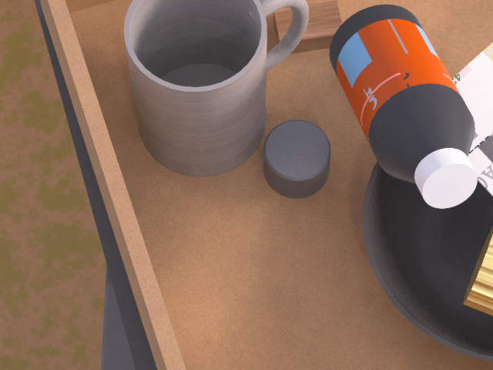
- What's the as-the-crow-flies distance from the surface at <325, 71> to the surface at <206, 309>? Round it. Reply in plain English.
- About 18 centimetres.
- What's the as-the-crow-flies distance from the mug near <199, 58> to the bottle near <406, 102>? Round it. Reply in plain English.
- About 20 centimetres.
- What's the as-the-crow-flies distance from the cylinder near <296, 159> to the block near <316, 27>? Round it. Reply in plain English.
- About 10 centimetres.
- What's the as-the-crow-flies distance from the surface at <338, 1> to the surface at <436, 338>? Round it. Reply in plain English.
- About 25 centimetres.
